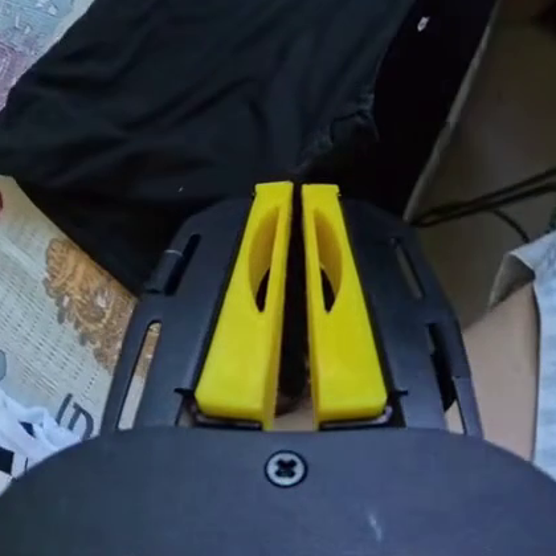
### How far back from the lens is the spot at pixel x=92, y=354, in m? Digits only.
0.300

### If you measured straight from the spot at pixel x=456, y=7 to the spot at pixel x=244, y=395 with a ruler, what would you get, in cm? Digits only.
39.5

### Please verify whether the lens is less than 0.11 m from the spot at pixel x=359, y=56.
No.

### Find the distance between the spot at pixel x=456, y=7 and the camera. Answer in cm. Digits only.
27.3

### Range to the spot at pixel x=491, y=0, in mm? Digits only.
283

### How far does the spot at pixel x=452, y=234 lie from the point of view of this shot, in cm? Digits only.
82.0

